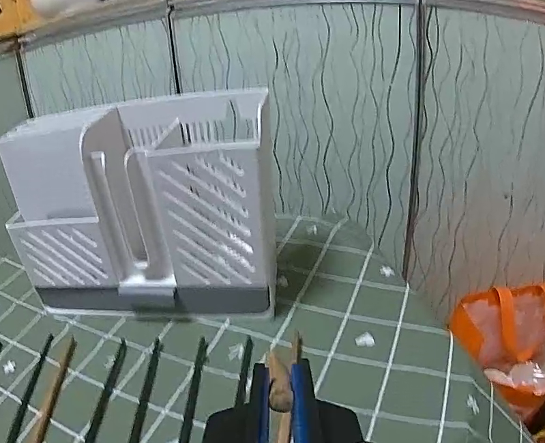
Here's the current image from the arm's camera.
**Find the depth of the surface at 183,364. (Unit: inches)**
The surface at 183,364 sits about 12.8 in away.

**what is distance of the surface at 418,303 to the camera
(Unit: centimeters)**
That's 37.3 cm.

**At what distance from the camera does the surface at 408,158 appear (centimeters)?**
That's 71.4 cm.

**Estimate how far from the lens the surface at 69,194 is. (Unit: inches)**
I'd estimate 13.3 in.

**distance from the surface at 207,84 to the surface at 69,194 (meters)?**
About 0.497 m apart.

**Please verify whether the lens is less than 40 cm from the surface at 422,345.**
yep

